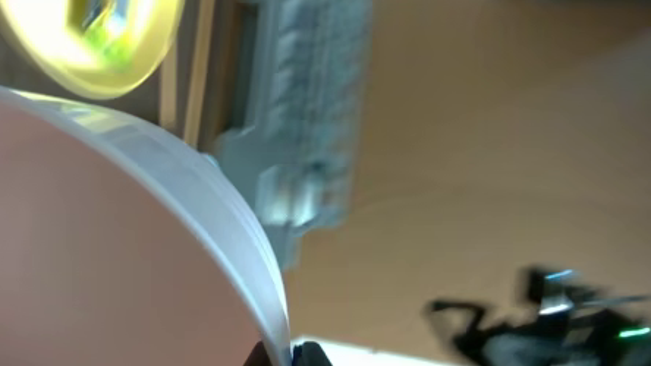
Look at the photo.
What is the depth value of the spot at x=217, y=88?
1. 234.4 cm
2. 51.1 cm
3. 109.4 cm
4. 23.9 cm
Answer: 2
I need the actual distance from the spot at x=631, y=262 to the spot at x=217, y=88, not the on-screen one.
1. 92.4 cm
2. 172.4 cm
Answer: 1
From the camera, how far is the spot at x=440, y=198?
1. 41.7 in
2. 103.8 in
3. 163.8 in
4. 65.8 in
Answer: 1
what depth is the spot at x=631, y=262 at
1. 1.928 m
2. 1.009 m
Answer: 2
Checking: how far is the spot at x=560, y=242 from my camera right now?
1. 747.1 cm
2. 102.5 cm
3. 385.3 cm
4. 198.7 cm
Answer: 2
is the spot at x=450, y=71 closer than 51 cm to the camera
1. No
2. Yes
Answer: 1
